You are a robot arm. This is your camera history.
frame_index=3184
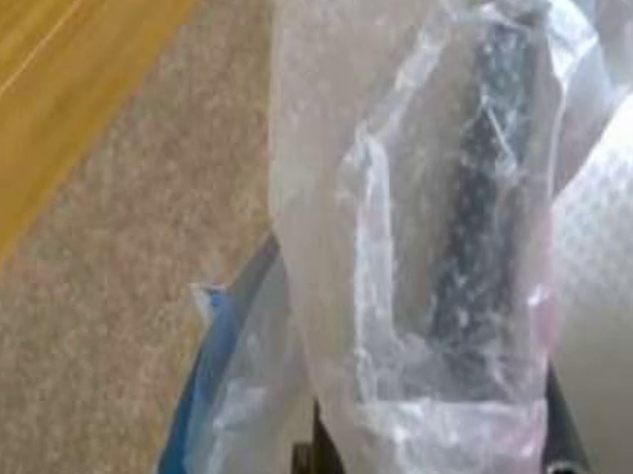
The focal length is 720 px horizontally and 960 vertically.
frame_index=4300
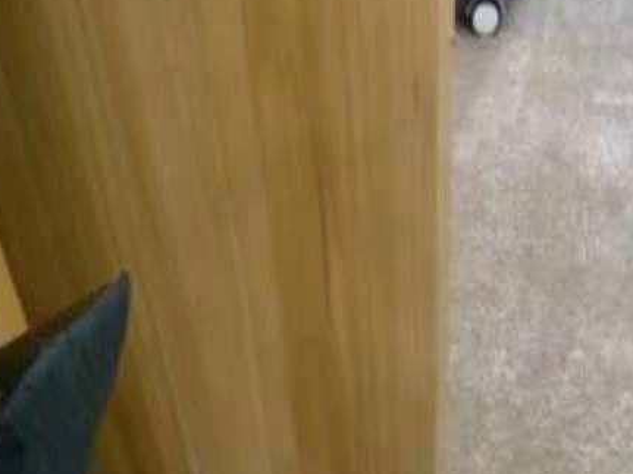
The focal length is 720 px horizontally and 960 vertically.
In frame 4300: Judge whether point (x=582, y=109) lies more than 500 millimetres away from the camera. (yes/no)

yes

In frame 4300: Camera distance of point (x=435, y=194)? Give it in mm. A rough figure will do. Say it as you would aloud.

three hundred forty-two millimetres

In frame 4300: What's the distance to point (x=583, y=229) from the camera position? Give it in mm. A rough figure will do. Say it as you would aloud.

seven hundred seventy-nine millimetres

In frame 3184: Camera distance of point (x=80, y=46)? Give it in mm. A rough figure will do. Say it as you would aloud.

four hundred eighty-seven millimetres

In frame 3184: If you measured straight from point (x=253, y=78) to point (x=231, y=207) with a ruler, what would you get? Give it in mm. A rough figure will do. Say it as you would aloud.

one hundred millimetres

